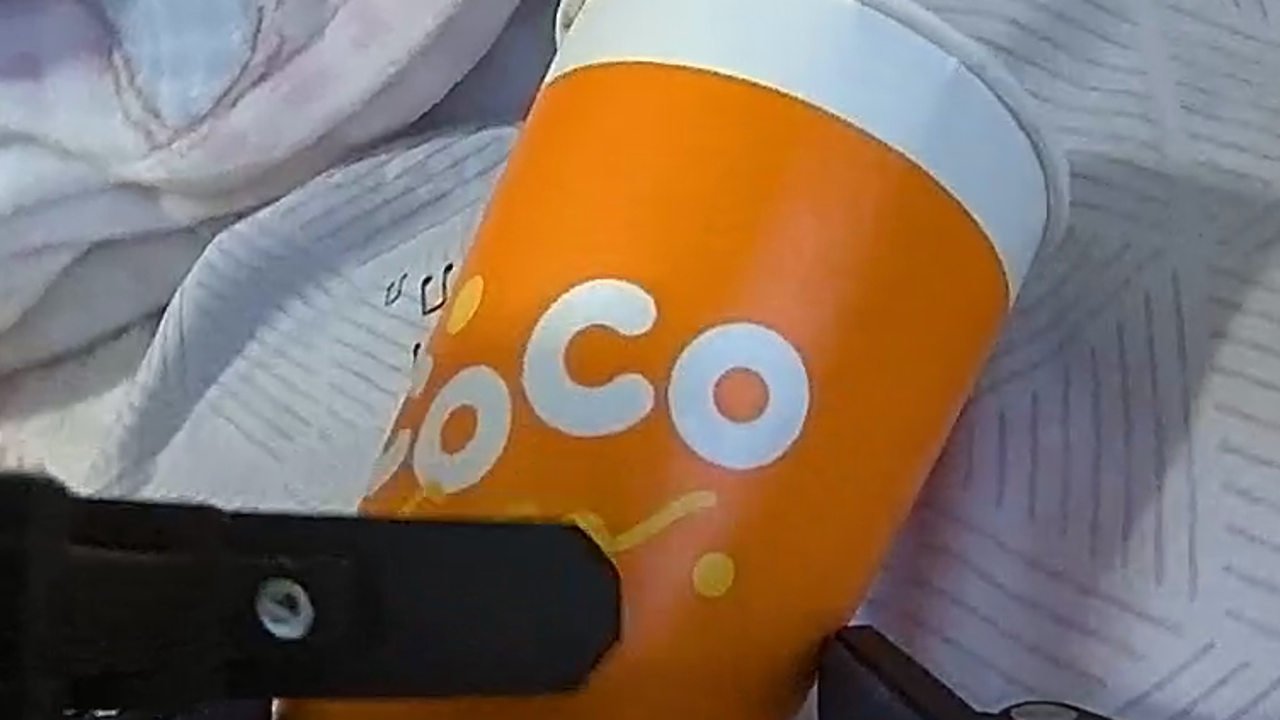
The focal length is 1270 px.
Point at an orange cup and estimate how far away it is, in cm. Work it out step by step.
Location: (766, 223)
Edge pixels: (403, 407), (862, 595)
Apparent size = √((862 - 403)² + (595 - 407)²) = 496 px
Actual size ≈ 5.5 cm
Distance from the camera = focal length · actual size / apparent size = 1270 · 5.5 / 496 = 14.1 cm
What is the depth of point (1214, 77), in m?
0.196
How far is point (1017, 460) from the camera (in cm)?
18.3
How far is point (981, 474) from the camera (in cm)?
18.4
